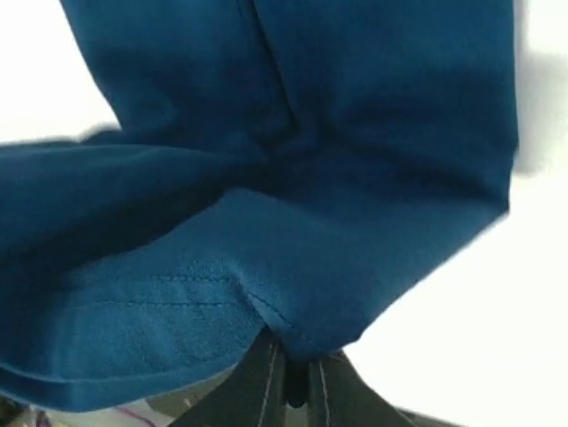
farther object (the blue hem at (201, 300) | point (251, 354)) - the blue hem at (201, 300)
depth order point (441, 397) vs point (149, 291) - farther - point (441, 397)
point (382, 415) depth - 8.8 cm
